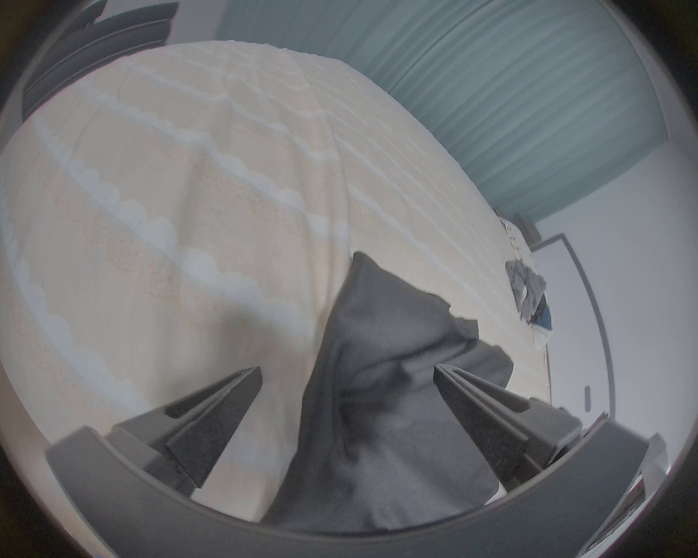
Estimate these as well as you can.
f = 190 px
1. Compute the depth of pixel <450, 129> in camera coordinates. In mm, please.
1002 mm
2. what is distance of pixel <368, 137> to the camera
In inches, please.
10.5 in
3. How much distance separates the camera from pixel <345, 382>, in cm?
9.4 cm
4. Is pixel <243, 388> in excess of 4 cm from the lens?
yes
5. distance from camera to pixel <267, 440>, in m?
0.073 m
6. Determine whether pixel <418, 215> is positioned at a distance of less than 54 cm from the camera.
yes
